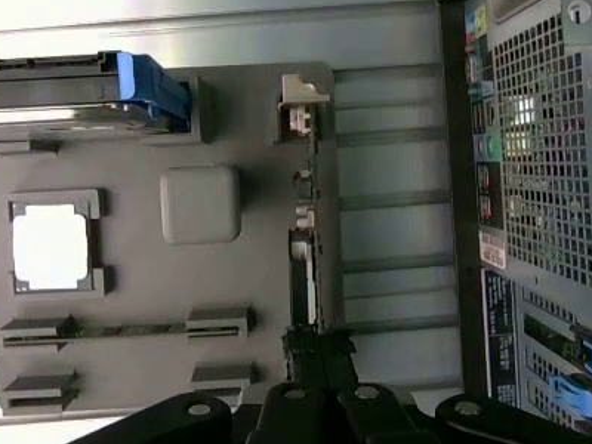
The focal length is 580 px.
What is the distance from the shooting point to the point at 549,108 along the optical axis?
0.821 ft

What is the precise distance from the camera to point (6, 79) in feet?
0.66

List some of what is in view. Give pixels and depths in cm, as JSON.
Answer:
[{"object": "blue bracket", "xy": [37, 91], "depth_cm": 20.2}, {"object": "gpu", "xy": [305, 259], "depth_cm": 28.9}]

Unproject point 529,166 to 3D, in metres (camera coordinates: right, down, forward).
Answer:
(0.111, -0.027, 0.278)

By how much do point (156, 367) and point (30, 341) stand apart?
0.07m

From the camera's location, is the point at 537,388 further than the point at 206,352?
No

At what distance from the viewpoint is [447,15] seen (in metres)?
0.34

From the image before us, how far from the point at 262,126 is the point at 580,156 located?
0.18 metres

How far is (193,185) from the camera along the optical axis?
0.22 m

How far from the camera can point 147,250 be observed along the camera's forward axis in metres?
0.36

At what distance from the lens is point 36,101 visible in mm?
203

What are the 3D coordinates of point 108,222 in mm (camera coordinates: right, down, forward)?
(-115, 0, 356)

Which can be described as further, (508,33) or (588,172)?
(508,33)

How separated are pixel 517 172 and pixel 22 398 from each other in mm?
310

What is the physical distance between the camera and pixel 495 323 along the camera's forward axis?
359mm

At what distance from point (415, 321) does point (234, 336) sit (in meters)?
0.11

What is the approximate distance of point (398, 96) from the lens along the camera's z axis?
35.8cm
